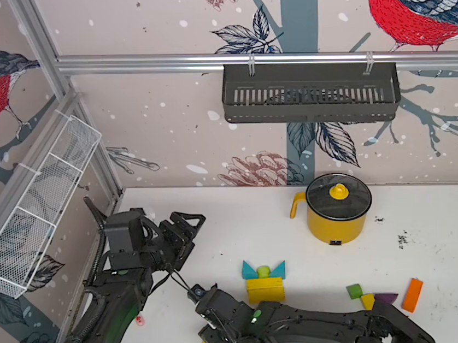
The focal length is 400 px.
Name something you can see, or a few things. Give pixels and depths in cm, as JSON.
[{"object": "yellow pot with lid", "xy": [339, 203], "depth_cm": 110.1}, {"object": "black wire shelf basket", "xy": [283, 92], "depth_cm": 107.5}]
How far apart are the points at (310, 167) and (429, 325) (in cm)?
56.4
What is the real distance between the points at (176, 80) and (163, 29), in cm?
13.0
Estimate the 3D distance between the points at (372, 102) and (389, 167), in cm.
32.2
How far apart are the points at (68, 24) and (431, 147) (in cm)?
98.8
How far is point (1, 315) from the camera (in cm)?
80.0
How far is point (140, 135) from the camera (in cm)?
111.7
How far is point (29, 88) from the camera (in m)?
0.883
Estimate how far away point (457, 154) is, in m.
1.191
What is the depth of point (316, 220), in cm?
101.1
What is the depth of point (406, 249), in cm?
108.5
